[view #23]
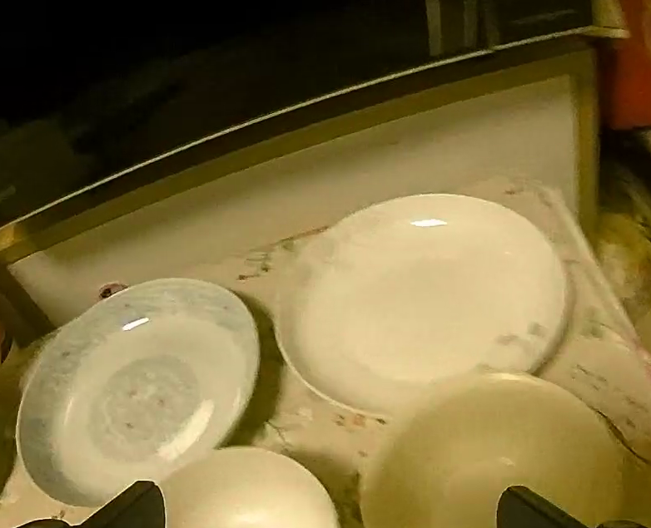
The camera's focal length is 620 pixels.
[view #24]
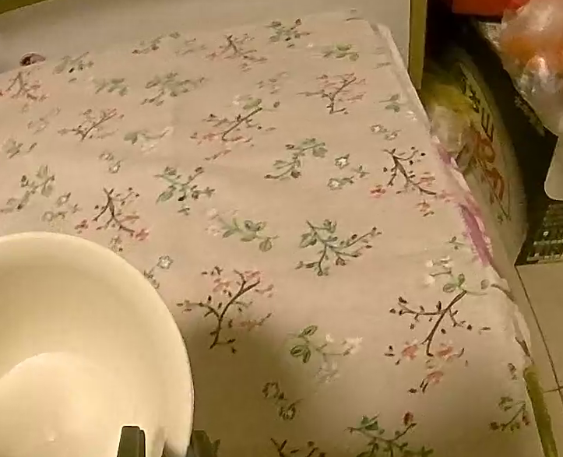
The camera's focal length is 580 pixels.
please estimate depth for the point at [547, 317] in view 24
about 26.6 inches
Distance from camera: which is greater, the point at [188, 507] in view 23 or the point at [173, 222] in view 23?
the point at [173, 222] in view 23
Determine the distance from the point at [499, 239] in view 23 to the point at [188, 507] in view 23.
about 11.5 inches
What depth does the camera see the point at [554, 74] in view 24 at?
about 22.1 inches
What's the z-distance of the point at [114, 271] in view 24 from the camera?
about 6.1 inches
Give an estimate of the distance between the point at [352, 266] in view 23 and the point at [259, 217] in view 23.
about 3.3 inches
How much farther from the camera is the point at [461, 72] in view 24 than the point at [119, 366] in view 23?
12.8 inches
